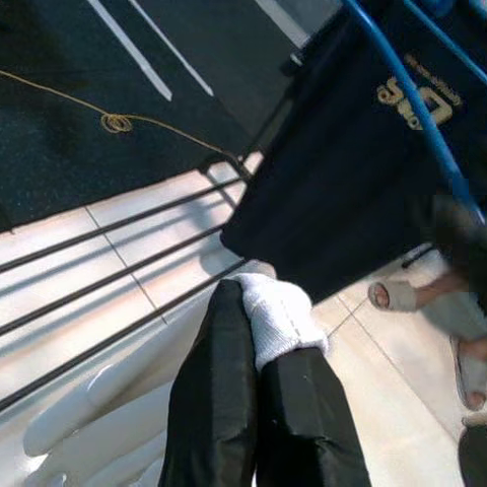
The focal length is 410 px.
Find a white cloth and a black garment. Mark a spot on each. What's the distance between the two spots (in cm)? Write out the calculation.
White cloth: at (277, 306), depth ≈ 7.9 cm
Black garment: at (316, 200), depth ≈ 86.2 cm
Offset in the image plane ≈ 21.7 cm
Depth offset = 86.2 − 7.9 = 78.3 cm
Straight-line distance = √(offset in the image plane² + depth offset²) = √(21.7² + 78.3²) = 81.3 cm
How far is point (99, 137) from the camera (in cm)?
113.5
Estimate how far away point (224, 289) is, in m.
0.09
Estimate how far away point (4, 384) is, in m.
0.73
